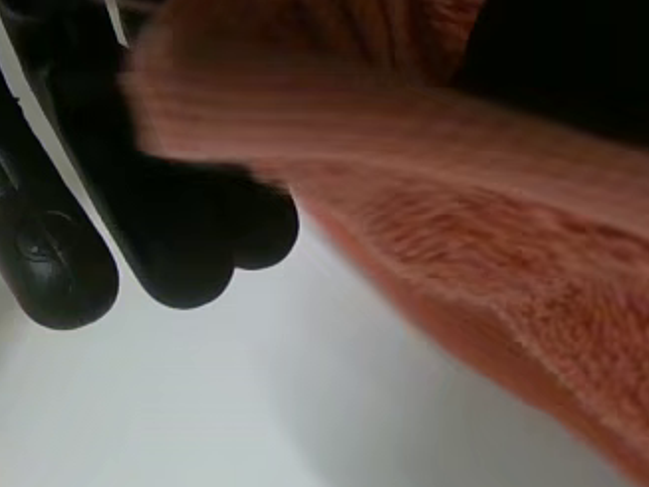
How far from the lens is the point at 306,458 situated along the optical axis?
10.76 inches

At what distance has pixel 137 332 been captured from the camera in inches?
17.26

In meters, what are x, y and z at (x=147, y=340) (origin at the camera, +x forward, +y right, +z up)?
(0.424, -0.098, -0.054)

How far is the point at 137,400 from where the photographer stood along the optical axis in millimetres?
398

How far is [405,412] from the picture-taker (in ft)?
0.82

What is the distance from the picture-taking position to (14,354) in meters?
0.61

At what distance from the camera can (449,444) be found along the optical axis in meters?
0.23

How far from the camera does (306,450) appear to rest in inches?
10.83

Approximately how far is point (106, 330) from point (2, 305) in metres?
0.21

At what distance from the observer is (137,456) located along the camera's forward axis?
37.0 cm

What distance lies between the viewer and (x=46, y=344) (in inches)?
21.92

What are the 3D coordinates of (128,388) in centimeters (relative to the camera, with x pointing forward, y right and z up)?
(41.3, -10.7, -7.9)

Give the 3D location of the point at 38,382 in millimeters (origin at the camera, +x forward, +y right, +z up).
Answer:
(531, -202, -98)

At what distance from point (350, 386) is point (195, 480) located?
0.305 ft
